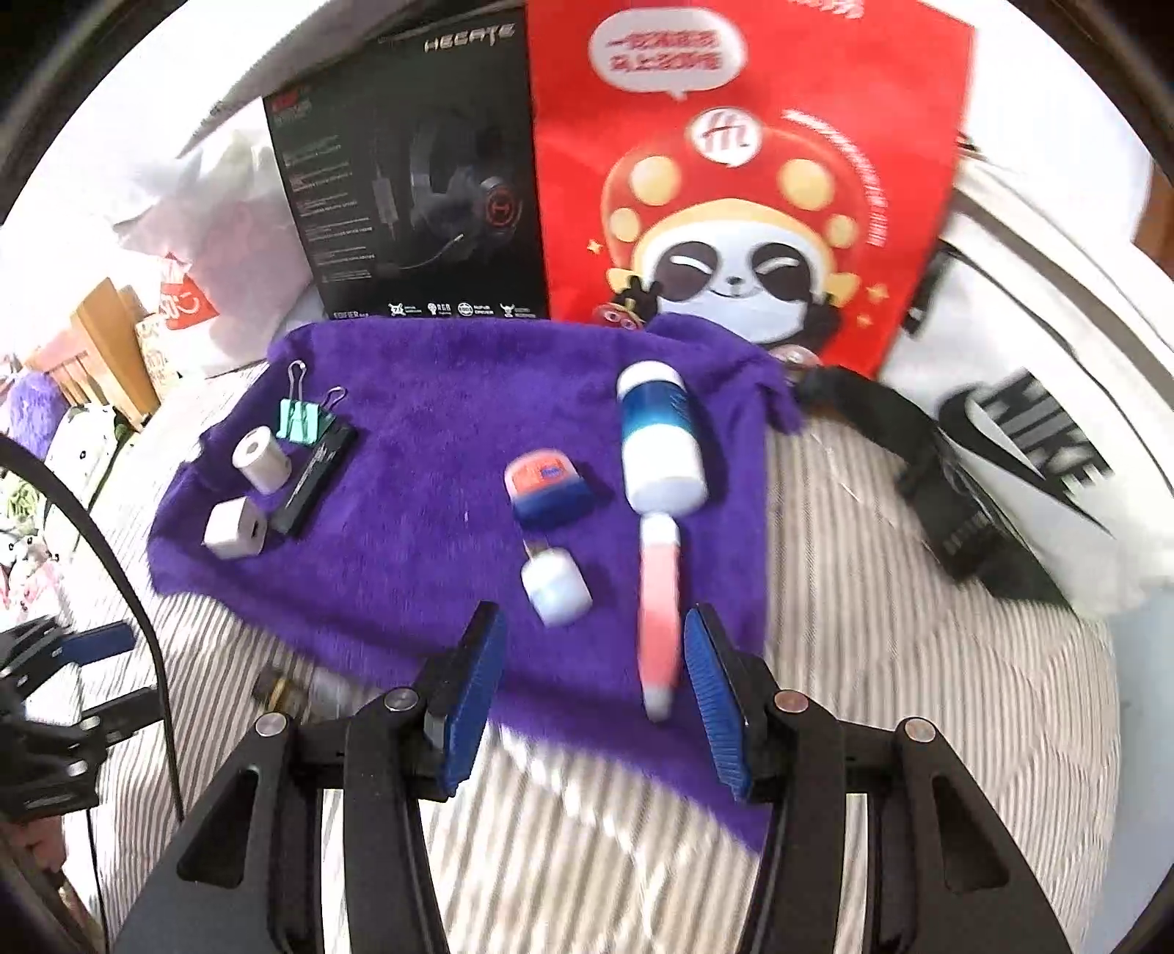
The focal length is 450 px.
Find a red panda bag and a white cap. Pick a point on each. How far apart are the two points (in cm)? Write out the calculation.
Red panda bag: at (760, 160), depth ≈ 17.1 cm
White cap: at (642, 372), depth ≈ 22.7 cm
Difference across the image ≈ 12.2 cm
Depth difference = 22.7 - 17.1 = 5.6 cm
Straight-line distance = √(difference across the image² + depth difference²) = √(12.2² + 5.6²) = 13.4 cm
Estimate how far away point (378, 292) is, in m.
0.303
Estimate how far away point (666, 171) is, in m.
0.189
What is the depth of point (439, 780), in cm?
6.2
